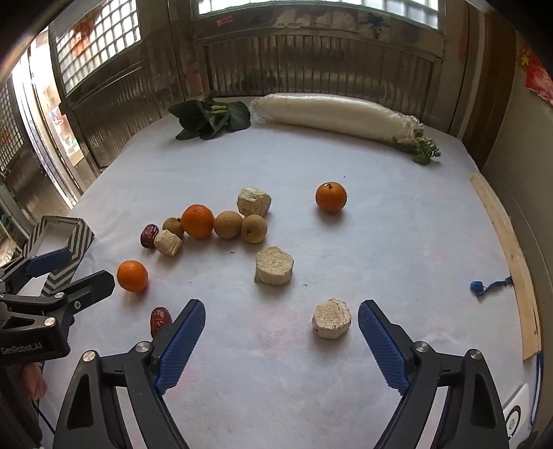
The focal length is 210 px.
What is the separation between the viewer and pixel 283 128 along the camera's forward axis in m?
0.348

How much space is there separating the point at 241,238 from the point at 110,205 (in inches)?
9.75

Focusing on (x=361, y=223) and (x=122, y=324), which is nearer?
(x=122, y=324)

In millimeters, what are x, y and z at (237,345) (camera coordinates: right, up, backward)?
(-31, -76, -146)

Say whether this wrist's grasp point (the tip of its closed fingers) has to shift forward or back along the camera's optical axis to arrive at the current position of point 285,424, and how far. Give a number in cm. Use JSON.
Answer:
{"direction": "back", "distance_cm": 2.0}

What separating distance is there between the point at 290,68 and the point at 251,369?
2.000 feet

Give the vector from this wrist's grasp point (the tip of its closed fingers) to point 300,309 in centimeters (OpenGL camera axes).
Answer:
(1.6, -1.4, -3.2)

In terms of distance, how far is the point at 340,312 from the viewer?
140mm

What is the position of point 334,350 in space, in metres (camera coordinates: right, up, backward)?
(0.042, -0.078, -0.141)

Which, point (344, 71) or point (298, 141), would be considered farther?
point (344, 71)

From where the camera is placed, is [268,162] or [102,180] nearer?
[268,162]

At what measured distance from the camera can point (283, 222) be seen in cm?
21.5

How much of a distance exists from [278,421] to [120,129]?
3.391 feet

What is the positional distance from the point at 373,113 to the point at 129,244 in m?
0.400

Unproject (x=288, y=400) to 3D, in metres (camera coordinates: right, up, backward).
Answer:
(0.007, -0.109, -0.121)

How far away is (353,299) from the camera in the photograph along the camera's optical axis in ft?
0.536

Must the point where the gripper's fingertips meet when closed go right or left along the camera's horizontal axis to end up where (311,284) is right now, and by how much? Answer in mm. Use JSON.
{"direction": "right", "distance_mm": 27}

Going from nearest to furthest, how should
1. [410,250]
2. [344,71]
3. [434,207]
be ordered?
[410,250] < [434,207] < [344,71]

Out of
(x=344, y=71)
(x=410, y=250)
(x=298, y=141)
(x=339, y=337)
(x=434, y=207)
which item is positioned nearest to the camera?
(x=339, y=337)

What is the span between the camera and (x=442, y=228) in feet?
0.654

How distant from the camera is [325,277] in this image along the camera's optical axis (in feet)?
0.580

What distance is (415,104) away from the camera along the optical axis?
1.262ft

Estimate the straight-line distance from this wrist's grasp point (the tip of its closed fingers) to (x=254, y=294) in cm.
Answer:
4.6

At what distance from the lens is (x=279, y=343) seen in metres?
0.146

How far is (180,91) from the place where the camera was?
481mm

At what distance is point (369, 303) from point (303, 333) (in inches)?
2.61

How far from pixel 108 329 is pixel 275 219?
210mm
